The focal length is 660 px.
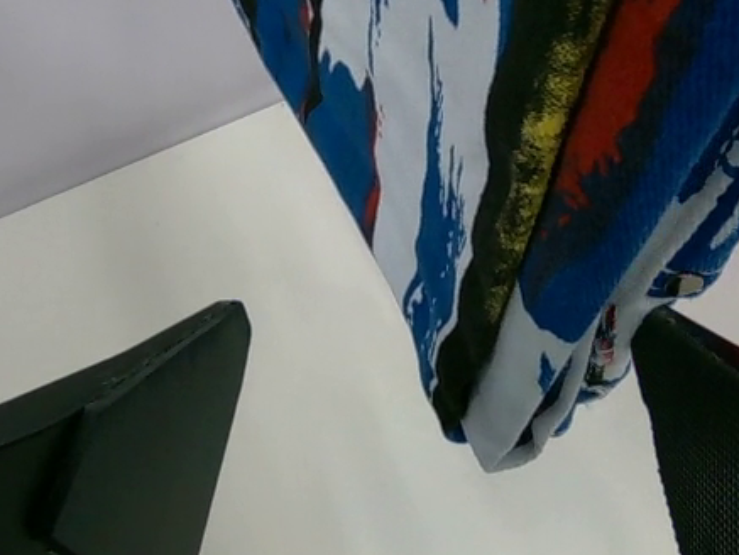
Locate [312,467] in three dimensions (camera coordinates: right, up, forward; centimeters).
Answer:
(-3.4, -11.6, 41.7)

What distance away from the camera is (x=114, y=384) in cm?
10.1

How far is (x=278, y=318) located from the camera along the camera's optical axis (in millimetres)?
479

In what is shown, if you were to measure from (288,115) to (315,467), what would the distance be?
0.32m

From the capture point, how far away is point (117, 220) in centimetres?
57.0

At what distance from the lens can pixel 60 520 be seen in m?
0.09

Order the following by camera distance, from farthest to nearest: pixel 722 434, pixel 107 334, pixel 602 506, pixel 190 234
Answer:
pixel 190 234, pixel 107 334, pixel 602 506, pixel 722 434

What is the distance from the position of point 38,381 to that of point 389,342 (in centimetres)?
25.8

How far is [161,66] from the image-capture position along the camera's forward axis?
562mm

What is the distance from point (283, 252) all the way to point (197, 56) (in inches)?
7.74

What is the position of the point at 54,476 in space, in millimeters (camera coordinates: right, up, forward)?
(-37, -23, 83)

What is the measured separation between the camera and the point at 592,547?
1.163 feet

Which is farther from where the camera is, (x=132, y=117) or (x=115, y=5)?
(x=132, y=117)

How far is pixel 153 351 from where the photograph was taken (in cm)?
11.6

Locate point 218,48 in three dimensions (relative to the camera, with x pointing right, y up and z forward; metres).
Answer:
(-0.129, 0.197, 0.567)

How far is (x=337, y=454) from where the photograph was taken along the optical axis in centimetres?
41.7

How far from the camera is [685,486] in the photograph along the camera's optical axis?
4.51 inches

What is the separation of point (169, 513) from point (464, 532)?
0.960ft

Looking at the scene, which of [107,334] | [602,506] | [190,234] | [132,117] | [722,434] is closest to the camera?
[722,434]

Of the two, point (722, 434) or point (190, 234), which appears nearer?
point (722, 434)

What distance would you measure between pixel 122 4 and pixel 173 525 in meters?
0.49

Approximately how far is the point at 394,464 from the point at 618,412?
0.449ft
